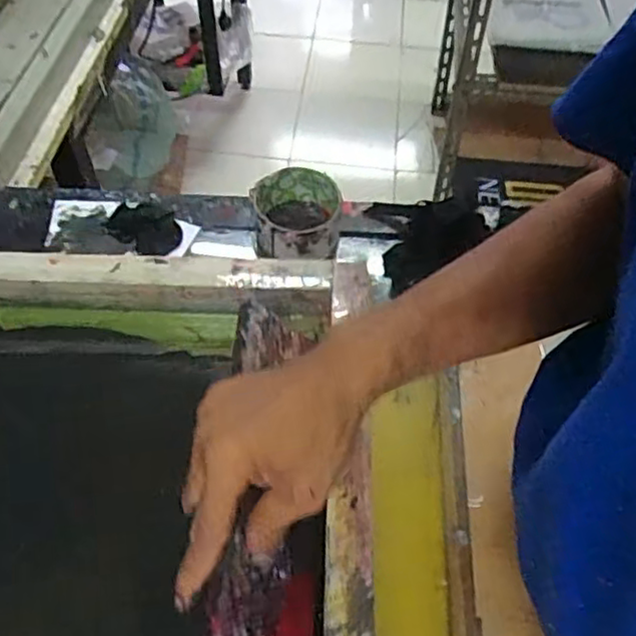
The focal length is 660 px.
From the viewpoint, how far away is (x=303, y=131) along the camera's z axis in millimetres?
1979

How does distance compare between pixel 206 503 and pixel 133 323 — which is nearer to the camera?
pixel 206 503

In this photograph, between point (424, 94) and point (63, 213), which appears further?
point (424, 94)

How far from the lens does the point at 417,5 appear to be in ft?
6.832

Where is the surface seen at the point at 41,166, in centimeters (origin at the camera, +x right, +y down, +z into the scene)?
(-32.5, -17.9, 77.0)

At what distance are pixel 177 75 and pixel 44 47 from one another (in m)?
0.807

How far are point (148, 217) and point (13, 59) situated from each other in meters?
0.332

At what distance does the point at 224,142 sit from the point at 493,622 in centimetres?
158.9

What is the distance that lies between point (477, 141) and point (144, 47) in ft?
2.941

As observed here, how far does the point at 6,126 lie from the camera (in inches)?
28.63

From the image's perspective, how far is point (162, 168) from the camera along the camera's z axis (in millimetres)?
1567

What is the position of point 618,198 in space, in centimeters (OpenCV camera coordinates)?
(18.0, -7.2, 39.3)

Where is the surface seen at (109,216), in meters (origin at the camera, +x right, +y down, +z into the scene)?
(-0.202, -0.099, 0.637)

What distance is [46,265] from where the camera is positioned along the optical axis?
53.4cm

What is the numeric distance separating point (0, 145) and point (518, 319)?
1.962 feet

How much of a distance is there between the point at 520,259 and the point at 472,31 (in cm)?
98.1

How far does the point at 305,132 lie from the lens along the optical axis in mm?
1982

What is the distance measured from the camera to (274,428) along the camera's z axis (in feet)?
1.172

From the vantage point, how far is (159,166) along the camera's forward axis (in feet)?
5.068

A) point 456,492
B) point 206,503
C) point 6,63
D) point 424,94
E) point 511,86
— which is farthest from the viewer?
point 424,94

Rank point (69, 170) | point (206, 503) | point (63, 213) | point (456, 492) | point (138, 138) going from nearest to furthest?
1. point (206, 503)
2. point (456, 492)
3. point (63, 213)
4. point (69, 170)
5. point (138, 138)

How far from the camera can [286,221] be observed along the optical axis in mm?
646

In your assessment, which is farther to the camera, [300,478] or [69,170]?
[69,170]
